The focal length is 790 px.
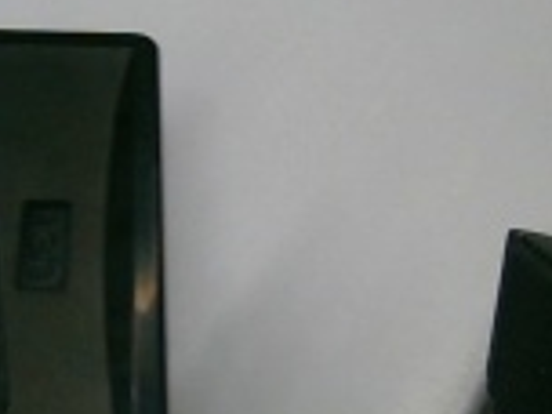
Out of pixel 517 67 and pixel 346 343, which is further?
pixel 517 67

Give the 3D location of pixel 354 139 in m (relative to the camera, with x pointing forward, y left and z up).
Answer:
(0.227, -0.021, 0.019)

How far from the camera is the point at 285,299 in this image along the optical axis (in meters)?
0.193

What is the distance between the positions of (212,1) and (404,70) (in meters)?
0.063

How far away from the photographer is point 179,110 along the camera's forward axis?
8.77 inches

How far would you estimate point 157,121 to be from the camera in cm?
18.0

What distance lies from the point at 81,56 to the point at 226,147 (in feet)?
0.163

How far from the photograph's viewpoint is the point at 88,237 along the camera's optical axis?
16.0 centimetres

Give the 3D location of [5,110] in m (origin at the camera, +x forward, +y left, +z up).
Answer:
(0.175, 0.062, 0.022)

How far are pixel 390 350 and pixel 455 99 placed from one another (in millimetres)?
89

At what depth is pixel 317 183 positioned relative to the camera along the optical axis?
0.216 metres

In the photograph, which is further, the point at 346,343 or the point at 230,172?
the point at 230,172

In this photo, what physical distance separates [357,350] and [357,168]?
55 mm

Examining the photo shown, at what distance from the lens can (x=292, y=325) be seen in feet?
0.620

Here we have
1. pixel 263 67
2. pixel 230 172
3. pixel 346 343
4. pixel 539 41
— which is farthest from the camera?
pixel 539 41

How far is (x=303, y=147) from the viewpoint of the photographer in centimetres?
22.3

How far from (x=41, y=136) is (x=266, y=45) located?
9.3 centimetres

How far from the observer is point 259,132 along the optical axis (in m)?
0.223

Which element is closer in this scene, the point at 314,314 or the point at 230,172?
the point at 314,314

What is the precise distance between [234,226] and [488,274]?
0.217ft

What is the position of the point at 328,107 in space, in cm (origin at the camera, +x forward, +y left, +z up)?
(23.3, -1.4, 2.9)

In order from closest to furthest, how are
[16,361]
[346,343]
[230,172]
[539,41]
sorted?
[16,361]
[346,343]
[230,172]
[539,41]

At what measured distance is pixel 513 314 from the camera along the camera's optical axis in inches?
3.94
